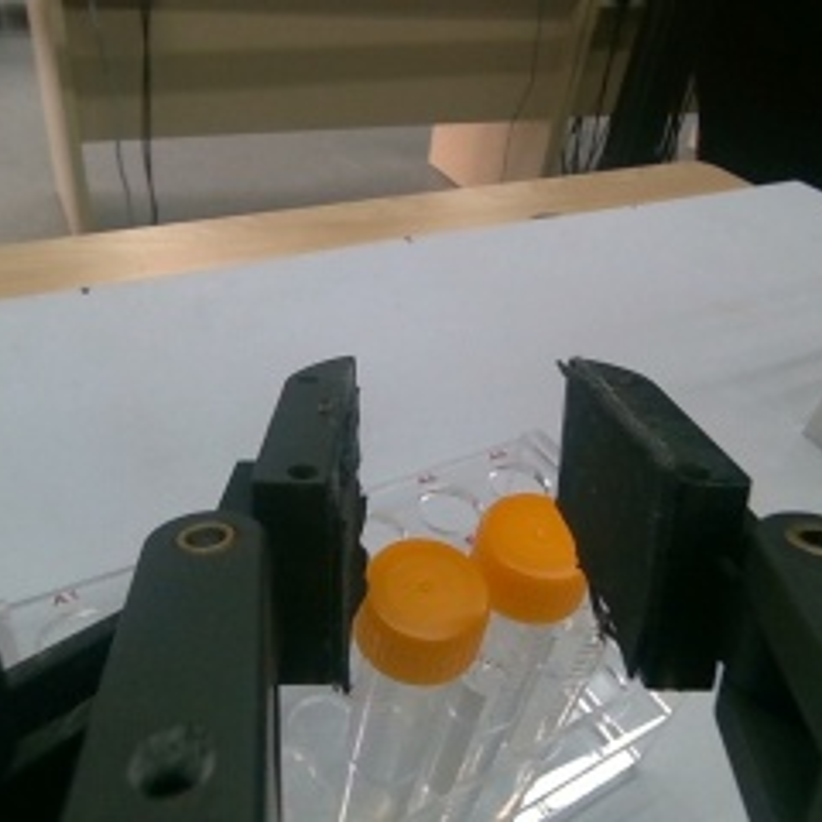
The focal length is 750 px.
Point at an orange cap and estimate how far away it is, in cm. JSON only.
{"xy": [419, 625], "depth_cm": 11.0}
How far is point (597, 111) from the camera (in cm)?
185.1
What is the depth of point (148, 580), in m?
0.067
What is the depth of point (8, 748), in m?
0.061
